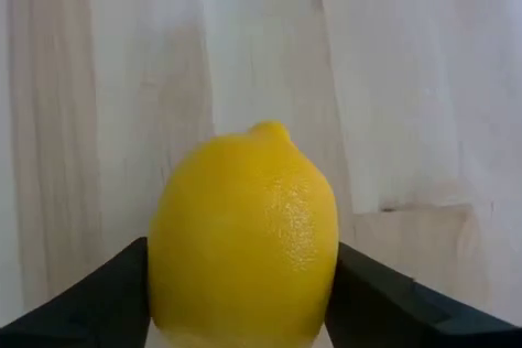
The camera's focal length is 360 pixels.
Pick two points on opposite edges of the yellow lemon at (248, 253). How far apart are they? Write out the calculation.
Physical size ~ 4.6 cm
Edges: (149, 256), (337, 251)
Size in the image = sqrt((337 - 149)**2 + (256 - 251)**2) = 188 px
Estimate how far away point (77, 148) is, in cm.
13.4
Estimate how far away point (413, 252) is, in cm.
12.6
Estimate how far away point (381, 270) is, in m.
0.081
